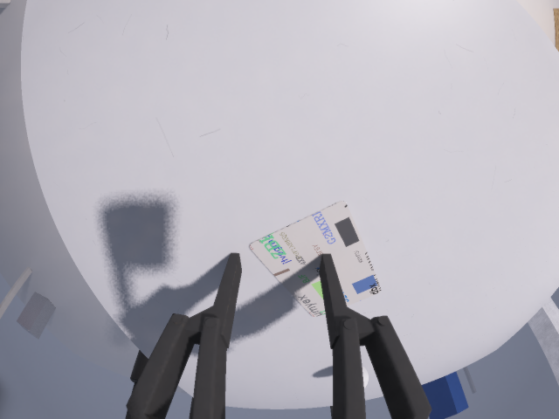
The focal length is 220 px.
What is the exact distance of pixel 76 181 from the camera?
3.62 inches

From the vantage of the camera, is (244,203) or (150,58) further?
(244,203)

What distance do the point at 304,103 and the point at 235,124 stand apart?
2.8cm

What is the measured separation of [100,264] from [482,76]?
10.58 inches

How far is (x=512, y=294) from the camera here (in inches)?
7.58

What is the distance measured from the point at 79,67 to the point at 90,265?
14.2cm

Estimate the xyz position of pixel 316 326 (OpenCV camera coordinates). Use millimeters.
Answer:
(30, 94, 164)

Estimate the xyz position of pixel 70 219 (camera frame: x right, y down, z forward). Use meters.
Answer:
(-0.143, 0.007, 0.106)

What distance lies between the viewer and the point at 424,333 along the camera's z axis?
7.87 inches

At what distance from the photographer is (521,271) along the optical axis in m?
0.16

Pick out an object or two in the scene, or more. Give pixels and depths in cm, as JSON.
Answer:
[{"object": "card", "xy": [306, 250], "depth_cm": 11.7}]

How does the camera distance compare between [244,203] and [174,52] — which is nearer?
[174,52]

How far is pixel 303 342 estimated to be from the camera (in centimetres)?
18.1

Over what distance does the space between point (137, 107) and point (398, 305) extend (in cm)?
21.7

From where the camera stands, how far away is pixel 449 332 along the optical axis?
213 mm

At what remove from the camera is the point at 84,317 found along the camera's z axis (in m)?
1.53

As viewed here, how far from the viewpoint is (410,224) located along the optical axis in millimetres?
111
